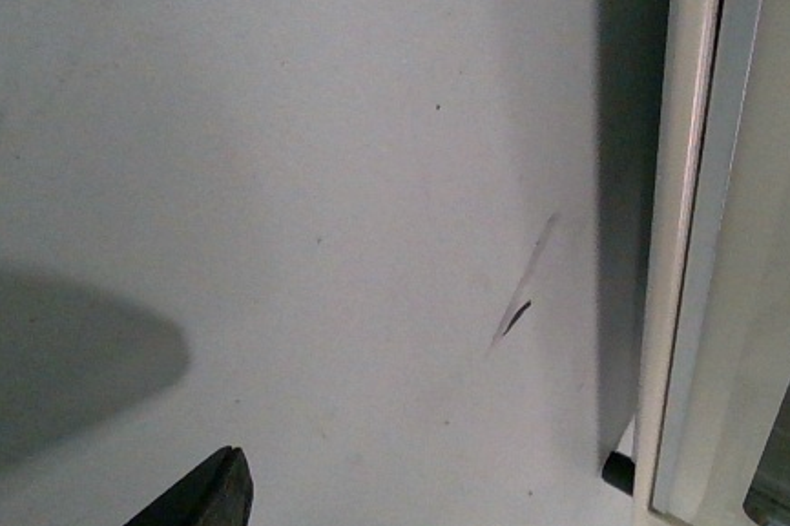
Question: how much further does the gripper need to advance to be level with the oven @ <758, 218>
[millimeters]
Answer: 76

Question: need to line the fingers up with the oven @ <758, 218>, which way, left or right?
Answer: right

